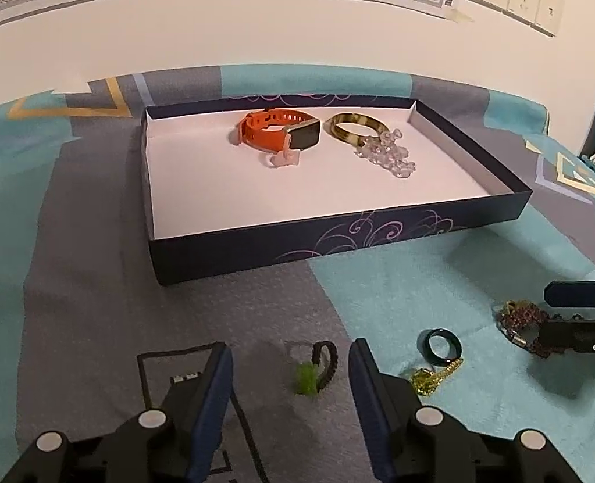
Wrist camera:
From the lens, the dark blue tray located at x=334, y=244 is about 20.9 centimeters away.
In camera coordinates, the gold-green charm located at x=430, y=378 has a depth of 15.4 centimeters.
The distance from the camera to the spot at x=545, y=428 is 13.6 centimeters.
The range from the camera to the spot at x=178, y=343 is 15.8 centimeters.
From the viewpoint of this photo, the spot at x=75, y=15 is 25.9 centimeters away.
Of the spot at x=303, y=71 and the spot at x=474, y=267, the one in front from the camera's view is the spot at x=474, y=267.
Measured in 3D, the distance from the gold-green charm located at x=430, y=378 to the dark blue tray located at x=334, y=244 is 9.4 centimeters.
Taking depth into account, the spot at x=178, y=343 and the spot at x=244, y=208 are 10.8 centimeters apart.
